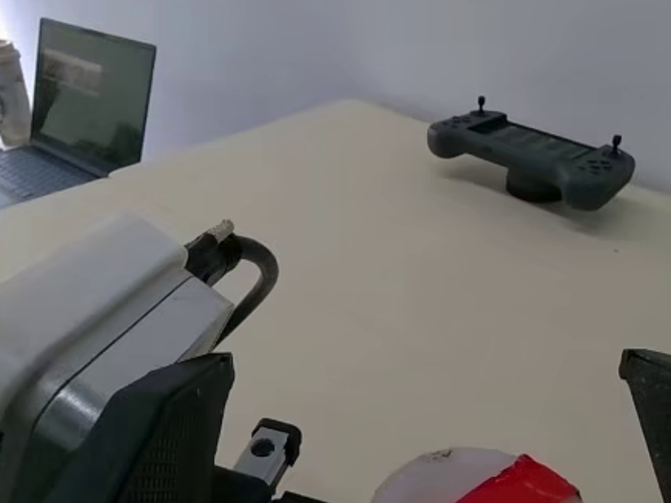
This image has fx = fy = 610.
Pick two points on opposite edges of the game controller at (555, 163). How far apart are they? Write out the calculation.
Actual size: about 21.3 cm
Edge pixels: (429, 128), (625, 183)
Size in pixels = sqrt((625 - 429)^2 + (183 - 128)^2) = 204 px
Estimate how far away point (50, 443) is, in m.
0.101
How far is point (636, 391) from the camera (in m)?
0.100
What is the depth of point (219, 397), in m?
0.094
